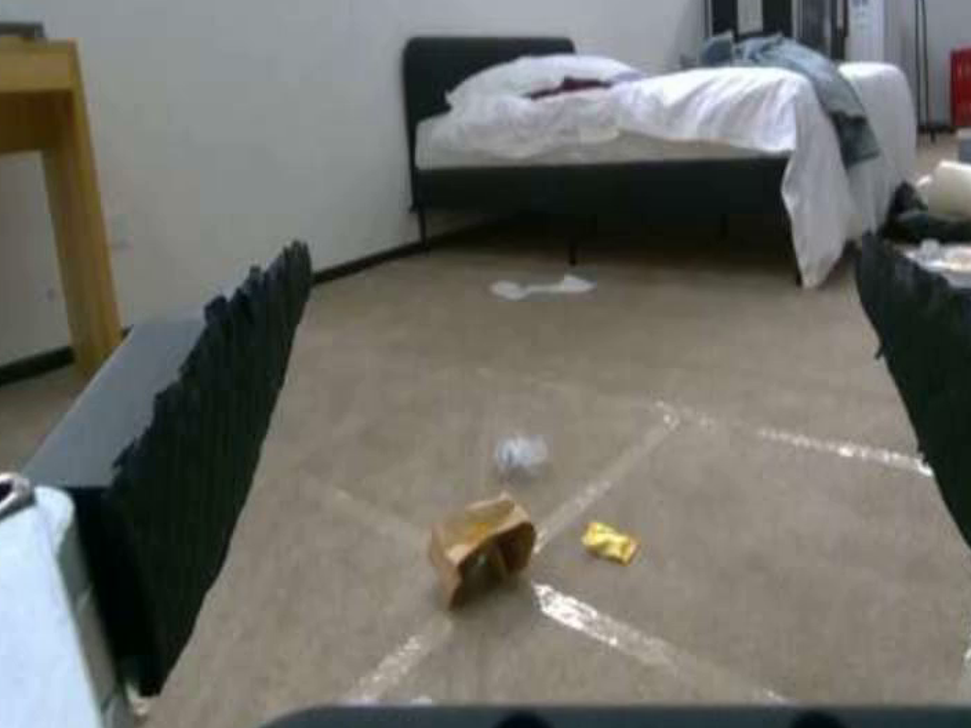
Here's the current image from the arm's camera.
Before the grasp: does the carton fit within a 40 centimetres grip aperture? -> yes
